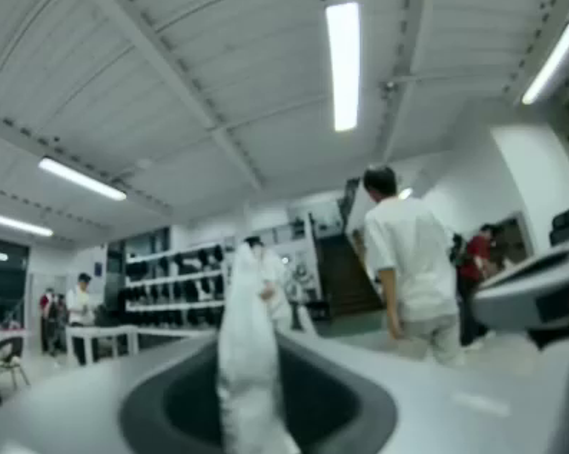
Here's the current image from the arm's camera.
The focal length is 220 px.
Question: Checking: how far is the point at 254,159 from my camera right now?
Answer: The point at 254,159 sits about 2.93 m away.

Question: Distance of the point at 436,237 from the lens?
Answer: The point at 436,237 sits about 1.02 m away.

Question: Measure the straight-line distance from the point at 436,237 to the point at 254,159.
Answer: About 2.46 m.

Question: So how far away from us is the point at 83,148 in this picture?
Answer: Estimated at 1.80 m.

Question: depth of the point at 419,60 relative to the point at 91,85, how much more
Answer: The point at 419,60 is farther by 0.35 m.

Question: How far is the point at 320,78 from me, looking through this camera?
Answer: That's 1.84 m.

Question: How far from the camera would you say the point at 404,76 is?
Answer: About 1.66 m.

